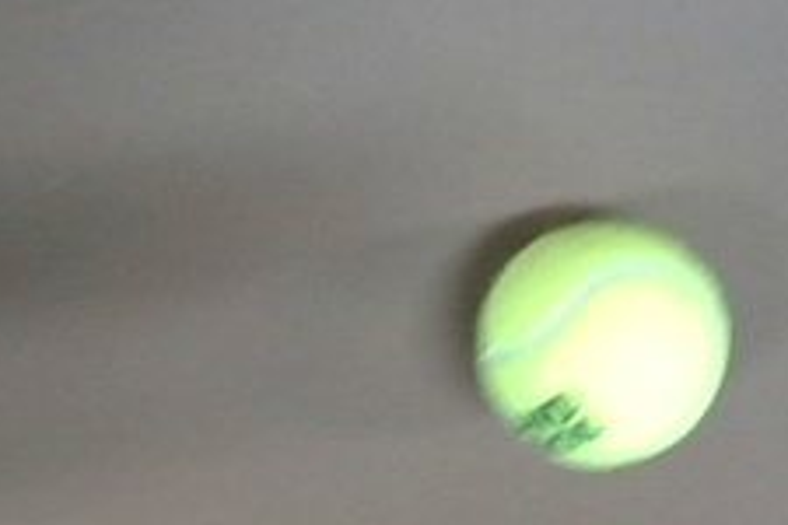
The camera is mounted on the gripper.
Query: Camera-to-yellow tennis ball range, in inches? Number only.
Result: 14
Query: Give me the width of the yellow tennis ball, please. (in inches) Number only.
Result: 3
